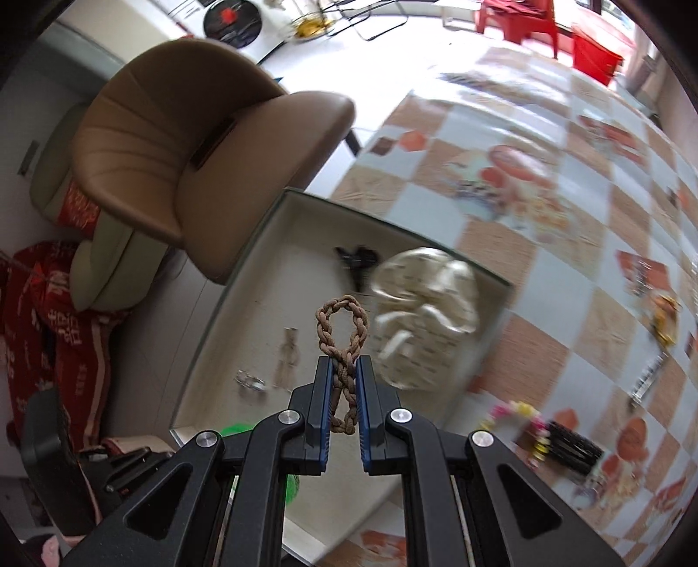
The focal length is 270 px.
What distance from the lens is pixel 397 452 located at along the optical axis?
0.07 meters

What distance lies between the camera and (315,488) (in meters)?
0.20

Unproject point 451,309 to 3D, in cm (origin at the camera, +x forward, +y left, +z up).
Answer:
(14.8, -6.4, -0.6)

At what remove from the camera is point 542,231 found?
180 millimetres

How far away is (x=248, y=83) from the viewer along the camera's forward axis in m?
0.49

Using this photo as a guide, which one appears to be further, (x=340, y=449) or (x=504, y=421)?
(x=340, y=449)

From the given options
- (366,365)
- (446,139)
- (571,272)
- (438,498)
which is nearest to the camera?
(438,498)

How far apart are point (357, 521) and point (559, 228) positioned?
1.048 ft

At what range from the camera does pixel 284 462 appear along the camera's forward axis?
6.4 cm

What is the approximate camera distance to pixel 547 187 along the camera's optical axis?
18.1cm

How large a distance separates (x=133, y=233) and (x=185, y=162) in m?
0.54

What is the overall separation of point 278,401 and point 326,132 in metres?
0.47

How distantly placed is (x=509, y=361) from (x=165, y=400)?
143.7 cm

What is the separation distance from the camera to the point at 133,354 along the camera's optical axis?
1.23 metres

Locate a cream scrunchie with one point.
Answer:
(423, 305)

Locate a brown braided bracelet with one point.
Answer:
[342, 325]

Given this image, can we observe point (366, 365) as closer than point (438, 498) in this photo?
No

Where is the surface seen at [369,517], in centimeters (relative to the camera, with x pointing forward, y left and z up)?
(18.3, -2.5, -20.0)

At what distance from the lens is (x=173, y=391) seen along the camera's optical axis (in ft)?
3.47
